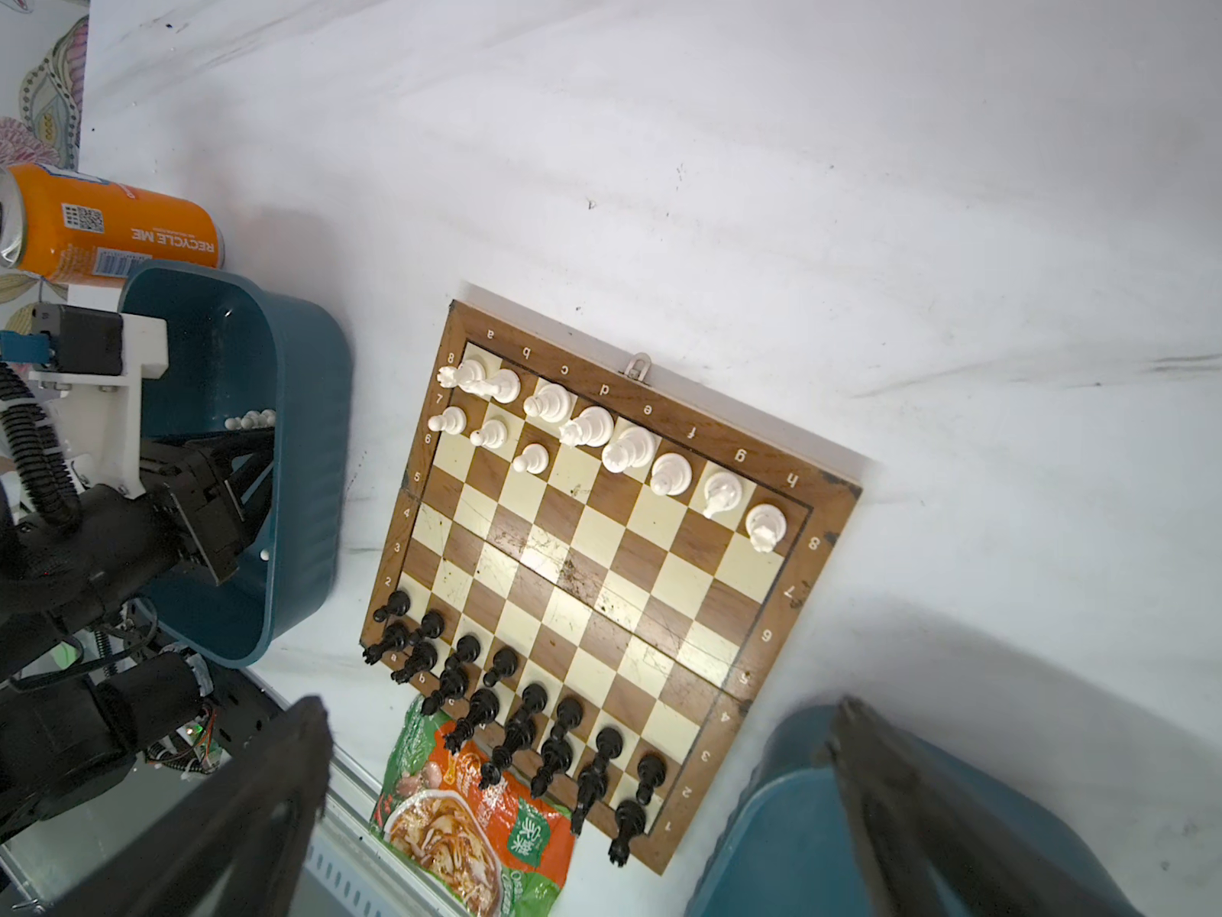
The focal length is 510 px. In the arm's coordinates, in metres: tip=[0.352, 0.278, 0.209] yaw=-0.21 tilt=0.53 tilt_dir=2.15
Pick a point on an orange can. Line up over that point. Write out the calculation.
Orange can: pixel (72, 227)
Going straight down, the gripper lands at: (707, 508)
Offset right in the image: about -0.368 m
Offset up in the image: about 0.143 m
Image right, in the arm's axes = (cos(yaw), sin(yaw)) = (cos(-0.21), sin(-0.21)) = (0.978, -0.208)
Image up, in the arm's axes = (-sin(yaw), cos(yaw)) = (0.208, 0.978)
Move = offset right * image right + offset up * image up = -0.368 * (0.978, -0.208) + 0.143 * (0.208, 0.978) = (-0.330, 0.216) m
Target = tip + move = (0.352, 0.278) + (-0.330, 0.216) = (0.022, 0.494) m
Distance to move = sqrt((-0.330)^2 + 0.216^2) = 0.394 m
Lined up to begin with (within 0.02 m)? 0.394 >= 0.02, so no
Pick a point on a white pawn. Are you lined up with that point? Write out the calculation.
White pawn: pixel (530, 463)
Going straight down, the gripper lands at: (707, 508)
Offset right in the image: about -0.096 m
Offset up in the image: about 0.016 m
Image right, in the arm's axes = (cos(yaw), sin(yaw)) = (cos(-0.21), sin(-0.21)) = (0.978, -0.208)
Image up, in the arm's axes = (-sin(yaw), cos(yaw)) = (0.208, 0.978)
Move = offset right * image right + offset up * image up = -0.096 * (0.978, -0.208) + 0.016 * (0.208, 0.978) = (-0.091, 0.036) m
Target = tip + move = (0.352, 0.278) + (-0.091, 0.036) = (0.261, 0.314) m
Distance to move = sqrt((-0.091)^2 + 0.036^2) = 0.098 m
Lined up (within 0.02 m)? 0.098 >= 0.02, so no
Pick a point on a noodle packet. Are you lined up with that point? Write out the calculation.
Noodle packet: pixel (489, 838)
Going straight down, the gripper lands at: (707, 508)
Offset right in the image: about -0.140 m
Offset up in the image: about -0.228 m
Image right, in the arm's axes = (cos(yaw), sin(yaw)) = (cos(-0.21), sin(-0.21)) = (0.978, -0.208)
Image up, in the arm's axes = (-sin(yaw), cos(yaw)) = (0.208, 0.978)
Move = offset right * image right + offset up * image up = -0.140 * (0.978, -0.208) + (-0.228) * (0.208, 0.978) = (-0.184, -0.194) m
Target = tip + move = (0.352, 0.278) + (-0.184, -0.194) = (0.168, 0.084) m
Distance to move = sqrt((-0.184)^2 + (-0.194)^2) = 0.267 m
Lined up (within 0.02 m)? 0.267 >= 0.02, so no
